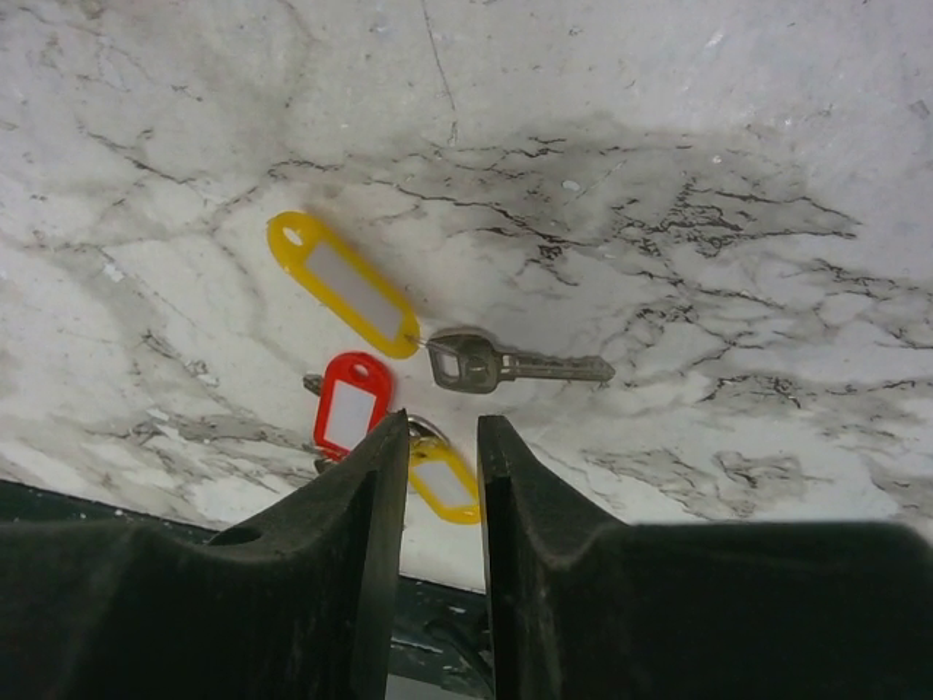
1. After rotating the photo 90 degrees counterclockwise, is the bare key at <513, 360> lower or higher than the red tag at <350, 401>?
higher
2. From the camera's view, which side of the bare key at <513, 360> should you push, right or left, to slide it toward the red tag at <350, 401>?
right
